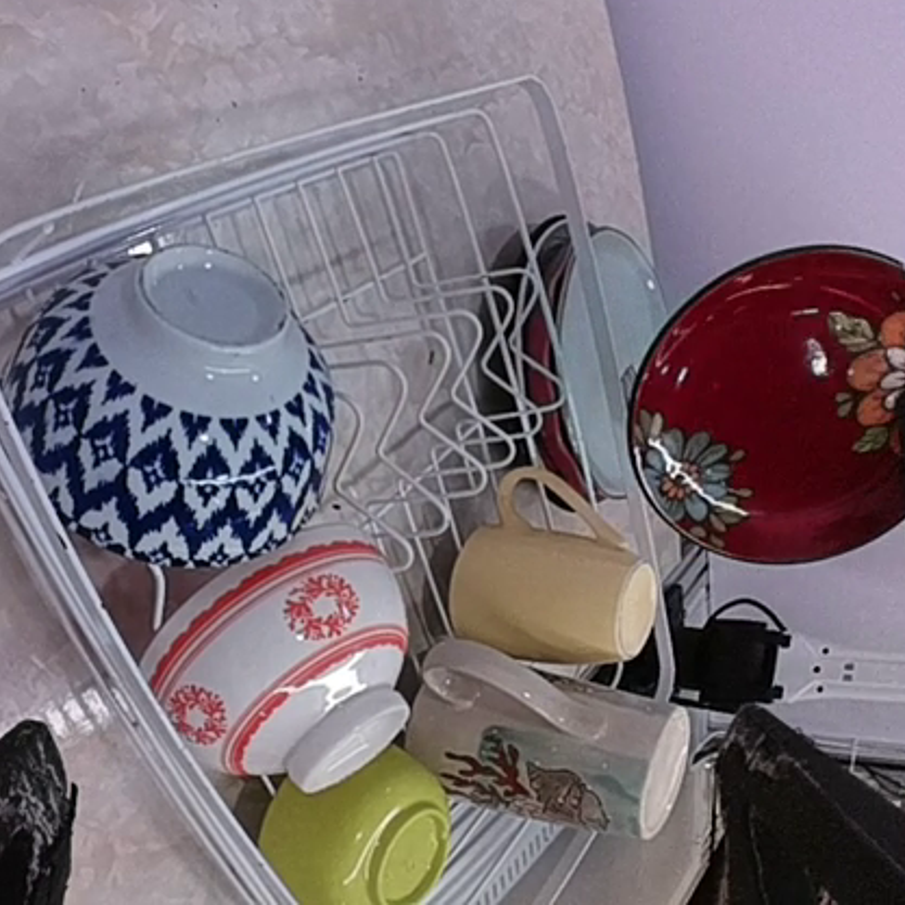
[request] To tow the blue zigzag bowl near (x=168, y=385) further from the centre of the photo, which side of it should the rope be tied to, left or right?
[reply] left
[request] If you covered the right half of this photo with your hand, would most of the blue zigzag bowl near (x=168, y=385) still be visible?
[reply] yes
